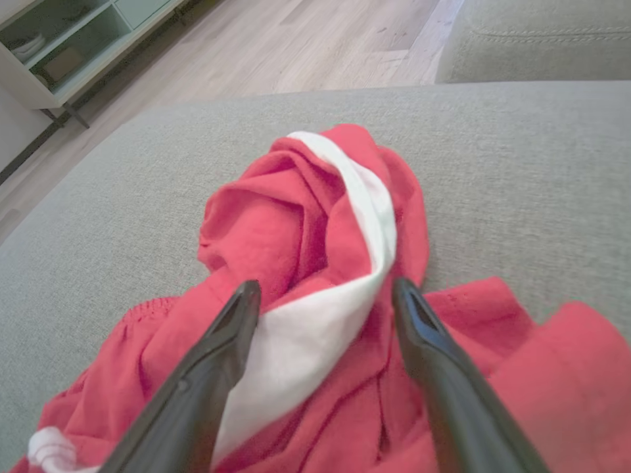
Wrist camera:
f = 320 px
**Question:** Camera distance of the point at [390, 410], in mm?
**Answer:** 104 mm.

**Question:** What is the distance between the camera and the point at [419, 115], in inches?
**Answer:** 9.3 in.

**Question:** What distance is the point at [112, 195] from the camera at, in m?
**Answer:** 0.324 m.

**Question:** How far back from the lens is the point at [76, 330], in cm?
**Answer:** 22.0 cm.

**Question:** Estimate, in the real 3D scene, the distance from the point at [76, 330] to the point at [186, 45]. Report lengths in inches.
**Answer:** 80.5 in.

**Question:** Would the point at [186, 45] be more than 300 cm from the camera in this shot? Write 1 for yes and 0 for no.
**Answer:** 0

